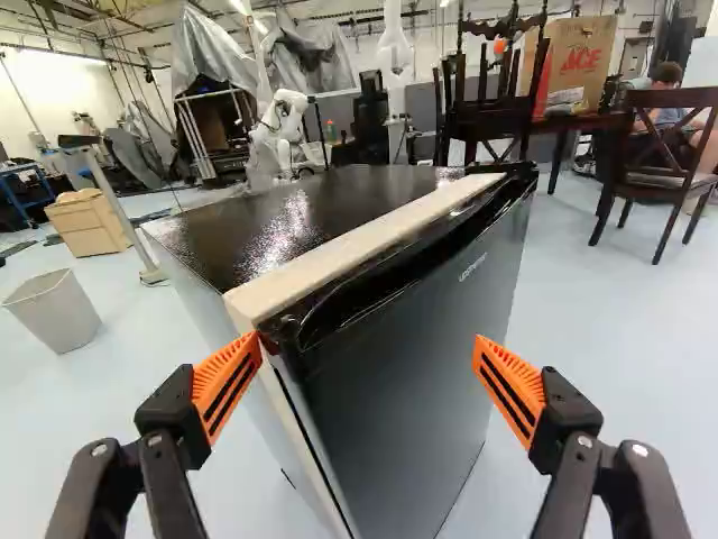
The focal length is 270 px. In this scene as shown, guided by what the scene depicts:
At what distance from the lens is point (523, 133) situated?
1831mm

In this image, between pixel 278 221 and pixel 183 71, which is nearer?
pixel 278 221

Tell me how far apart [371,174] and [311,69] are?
4.029 meters

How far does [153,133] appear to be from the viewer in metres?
6.444

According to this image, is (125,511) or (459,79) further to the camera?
(459,79)

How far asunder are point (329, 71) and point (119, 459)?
4.496 m

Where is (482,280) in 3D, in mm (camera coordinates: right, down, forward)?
(152, -1, 361)

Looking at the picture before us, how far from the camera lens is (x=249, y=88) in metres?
4.230

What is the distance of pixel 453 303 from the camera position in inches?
12.25

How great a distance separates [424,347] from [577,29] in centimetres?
279.9

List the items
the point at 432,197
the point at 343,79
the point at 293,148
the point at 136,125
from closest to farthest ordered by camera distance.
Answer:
the point at 432,197
the point at 293,148
the point at 343,79
the point at 136,125

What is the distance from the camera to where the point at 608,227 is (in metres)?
2.043

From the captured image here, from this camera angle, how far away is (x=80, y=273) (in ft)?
8.109

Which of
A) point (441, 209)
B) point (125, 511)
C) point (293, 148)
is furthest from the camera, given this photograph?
point (293, 148)

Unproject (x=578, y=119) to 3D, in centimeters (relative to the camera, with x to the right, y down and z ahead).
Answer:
(147.6, -114.4, 186.9)

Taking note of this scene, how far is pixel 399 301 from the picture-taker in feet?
0.737

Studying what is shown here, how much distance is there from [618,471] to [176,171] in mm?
8505

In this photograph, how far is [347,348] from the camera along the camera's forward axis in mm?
195

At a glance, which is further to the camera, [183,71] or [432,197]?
[183,71]

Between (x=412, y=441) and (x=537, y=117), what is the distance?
8.253ft

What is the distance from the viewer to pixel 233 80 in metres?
4.092

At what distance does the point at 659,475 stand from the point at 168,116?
9.563 m

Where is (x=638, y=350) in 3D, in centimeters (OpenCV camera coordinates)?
(109.6, 28.6, 107.2)
